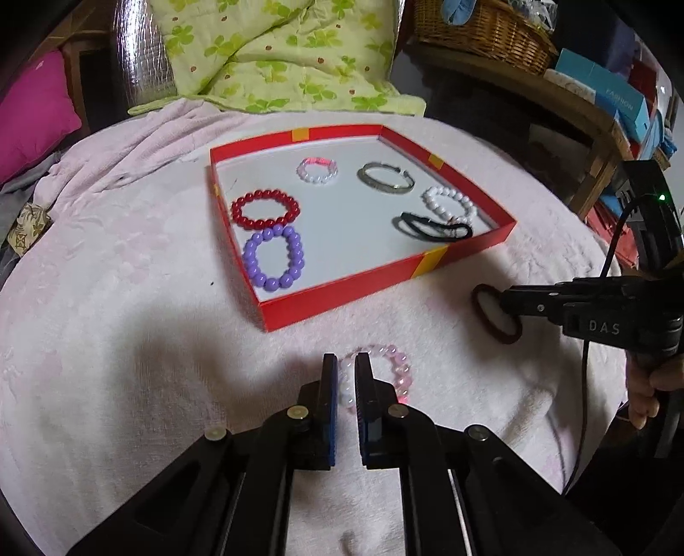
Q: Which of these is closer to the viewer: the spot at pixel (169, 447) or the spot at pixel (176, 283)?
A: The spot at pixel (169, 447)
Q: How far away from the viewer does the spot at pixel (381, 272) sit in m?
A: 0.168 m
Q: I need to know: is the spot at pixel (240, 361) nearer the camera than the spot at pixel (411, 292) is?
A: Yep
